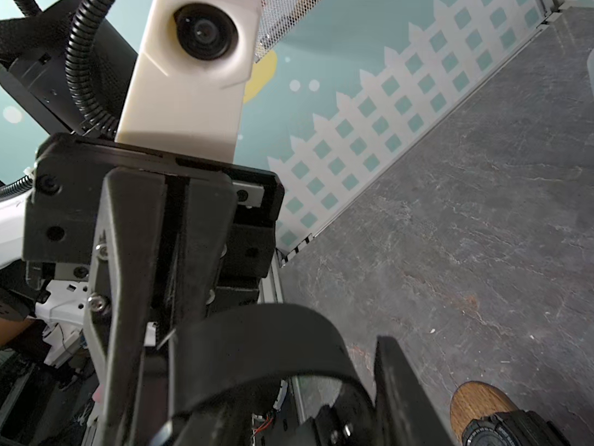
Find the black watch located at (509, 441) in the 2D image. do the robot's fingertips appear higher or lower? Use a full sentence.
The robot's fingertips are higher in the 2D image.
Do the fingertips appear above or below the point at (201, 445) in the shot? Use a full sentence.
In the shot, the fingertips are above the point at (201, 445).
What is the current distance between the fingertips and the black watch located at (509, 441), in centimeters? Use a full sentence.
From the fingertips, the distance to the black watch located at (509, 441) comes to 24cm.
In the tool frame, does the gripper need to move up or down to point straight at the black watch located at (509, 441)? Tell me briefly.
It's down.
